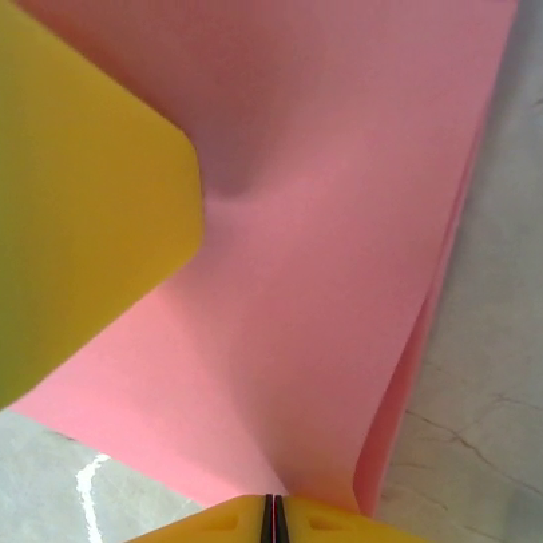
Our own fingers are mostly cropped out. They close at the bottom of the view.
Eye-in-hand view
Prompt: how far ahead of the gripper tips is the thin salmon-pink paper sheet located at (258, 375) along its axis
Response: Approx. 0.9 centimeters.

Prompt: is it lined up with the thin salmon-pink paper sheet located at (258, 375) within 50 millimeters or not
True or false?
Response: True.

